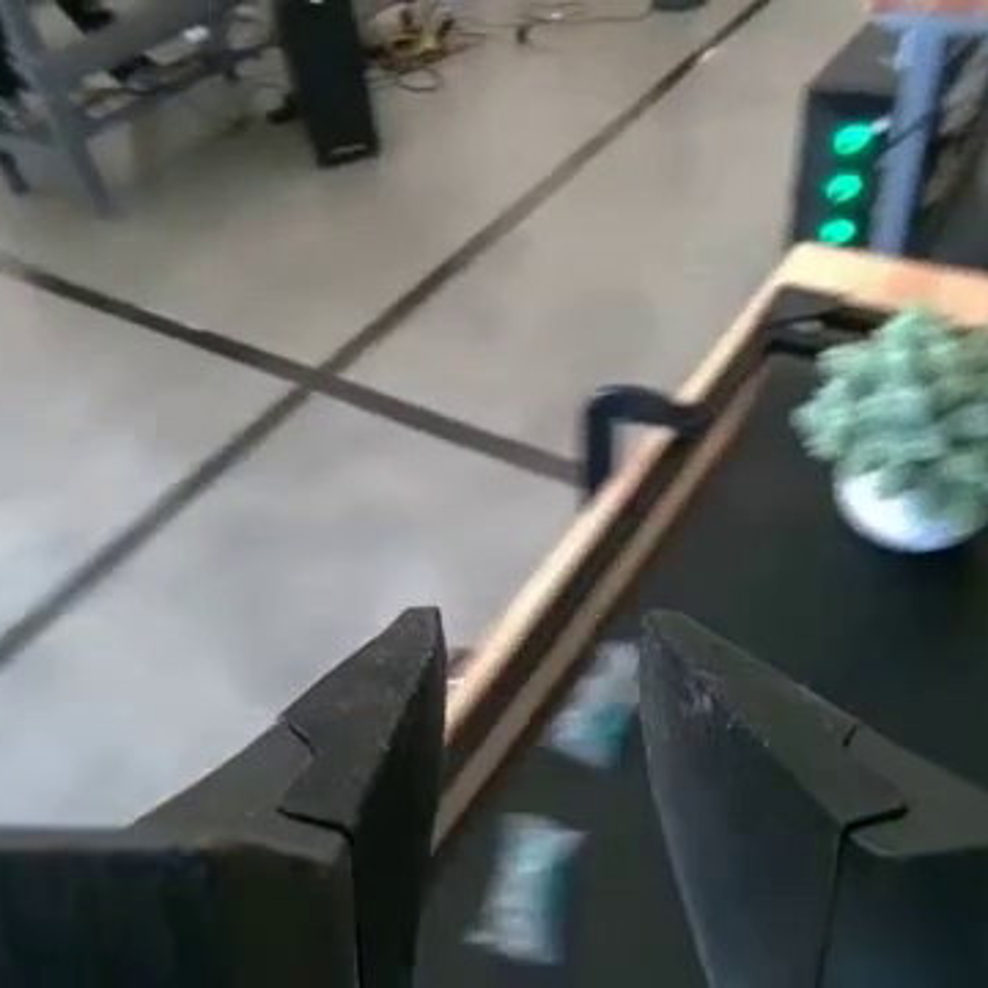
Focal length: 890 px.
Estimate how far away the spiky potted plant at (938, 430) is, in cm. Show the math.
Physical span ≈ 13.1 cm
Edges: (884, 328), (986, 519)
Apparent span = √((986 − 884)² + (519 − 328)²) = 217 px
Depth = focal length × physical span ÷ apparent span = 890 × 13.1 ÷ 217 = 53.7 cm
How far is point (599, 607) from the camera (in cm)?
59.3
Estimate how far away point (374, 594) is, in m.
1.778
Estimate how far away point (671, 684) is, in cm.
9.0
